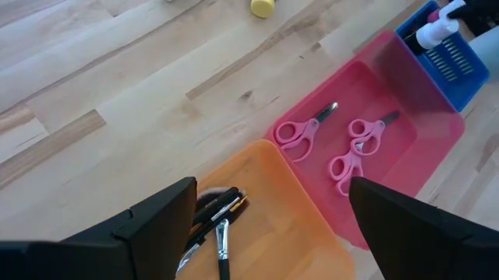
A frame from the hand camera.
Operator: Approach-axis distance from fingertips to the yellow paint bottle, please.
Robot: 31.5 cm
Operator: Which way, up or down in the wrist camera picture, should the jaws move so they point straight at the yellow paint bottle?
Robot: Up
